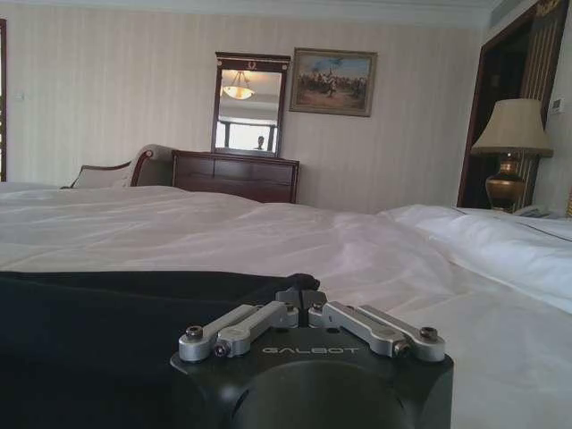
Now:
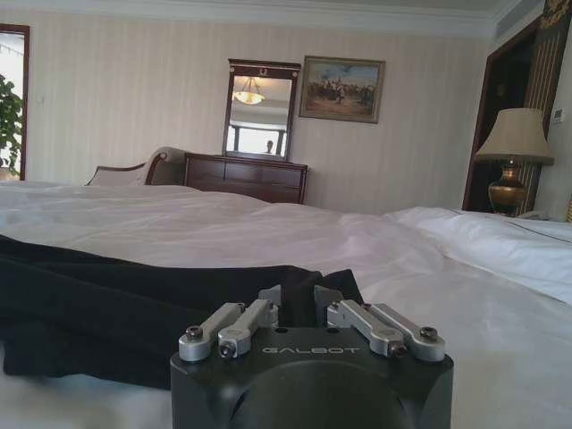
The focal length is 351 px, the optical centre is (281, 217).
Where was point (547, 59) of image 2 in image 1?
[544, 48]
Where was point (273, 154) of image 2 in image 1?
[264, 150]
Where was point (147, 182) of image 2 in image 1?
[132, 182]
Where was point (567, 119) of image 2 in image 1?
[566, 109]
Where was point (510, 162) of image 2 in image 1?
[508, 155]
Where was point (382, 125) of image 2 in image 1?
[374, 119]
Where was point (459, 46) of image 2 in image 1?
[453, 37]
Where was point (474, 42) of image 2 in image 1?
[467, 32]
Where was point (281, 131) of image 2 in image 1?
[272, 127]
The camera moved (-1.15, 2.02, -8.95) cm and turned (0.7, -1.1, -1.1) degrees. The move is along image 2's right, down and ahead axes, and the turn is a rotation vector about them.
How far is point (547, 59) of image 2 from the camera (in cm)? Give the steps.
In image 1: (544, 48)
Lens distortion: small
Without the rotation = (544, 48) rotated by (-0.7, 1.1, 1.1) degrees = (556, 56)
Disparity in x = 556 - 547 = 9 px, too small to triangulate
Depth ≈ 232.5 cm
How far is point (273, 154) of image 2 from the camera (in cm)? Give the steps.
In image 1: (264, 150)
Lens distortion: small
Without the rotation = (264, 150) rotated by (-0.7, 1.1, 1.1) degrees = (272, 154)
Disparity in x = 272 - 273 = -1 px, too small to triangulate
Depth ≈ 365.6 cm
